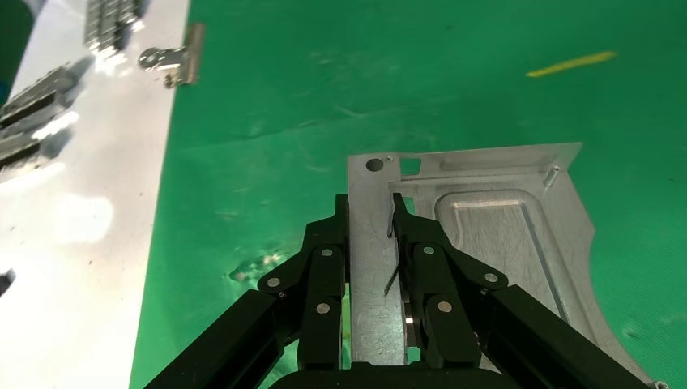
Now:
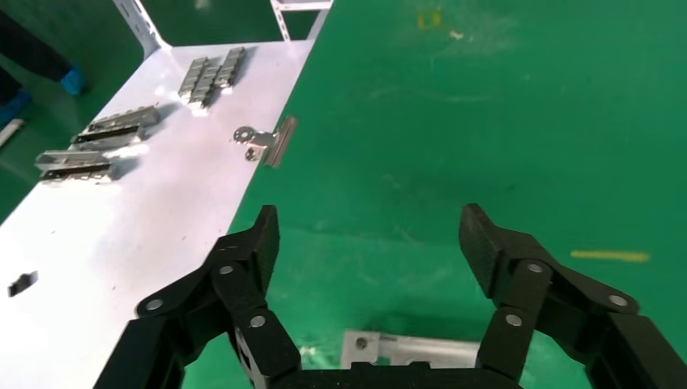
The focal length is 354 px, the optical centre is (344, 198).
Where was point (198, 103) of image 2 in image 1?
[109, 48]
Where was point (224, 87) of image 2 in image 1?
[133, 21]
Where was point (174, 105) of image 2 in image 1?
[87, 60]
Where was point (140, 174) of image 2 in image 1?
[77, 144]
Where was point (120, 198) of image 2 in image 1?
[65, 174]
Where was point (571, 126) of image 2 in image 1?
out of view
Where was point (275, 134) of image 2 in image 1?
[184, 49]
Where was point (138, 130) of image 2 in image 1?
[55, 97]
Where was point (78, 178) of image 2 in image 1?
[14, 167]
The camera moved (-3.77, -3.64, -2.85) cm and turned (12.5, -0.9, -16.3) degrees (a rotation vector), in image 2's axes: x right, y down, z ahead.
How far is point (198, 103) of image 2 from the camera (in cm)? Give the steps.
Same point in image 1: (109, 48)
Lens distortion: small
With the camera's turn undone = (109, 48) rotated by (-12.5, 0.9, 16.3) degrees = (172, 80)
Shift in x = 172 - 198 = -26 px
Pixels from centre = 172 - 344 = -172 px
Depth = (focal length · move right - pixels from centre · move ahead) / shift = (354 · (-3.77) - (-172) · (-2.85)) / (-26) = (-1334.58 - 490.2) / (-26) = -1824.78 / (-26) = 70.2 cm
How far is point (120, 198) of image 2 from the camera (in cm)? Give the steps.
Same point in image 1: (65, 174)
Lens distortion: small
With the camera's turn undone = (65, 174) rotated by (-12.5, 0.9, 16.3) degrees = (84, 175)
Shift in x = 84 - 120 = -36 px
Pixels from centre = 84 - 344 = -260 px
Depth = (focal length · move right - pixels from centre · move ahead) / shift = (354 · (-3.77) - (-260) · (-2.85)) / (-36) = (-1334.58 - 741) / (-36) = -2075.58 / (-36) = 57.7 cm
